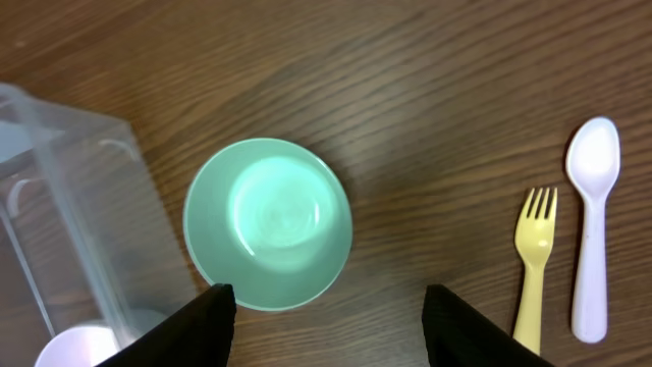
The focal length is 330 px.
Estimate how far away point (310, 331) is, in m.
0.28
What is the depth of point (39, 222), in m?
0.31
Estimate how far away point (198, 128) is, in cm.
28.0
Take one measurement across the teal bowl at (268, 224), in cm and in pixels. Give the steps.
True size ≈ 12.2 cm
Edge pixels: (198, 174), (339, 273)
Apparent size = √((339 − 198)² + (273 − 174)²) = 172 px
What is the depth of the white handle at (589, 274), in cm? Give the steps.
True size ≈ 10.0 cm
Edge pixels: (589, 206), (589, 343)
Apparent size = 343 − 206 = 137 px
Distance = focal length × true size ÷ apparent size = 330 × 10.0 ÷ 137 = 24.1 cm
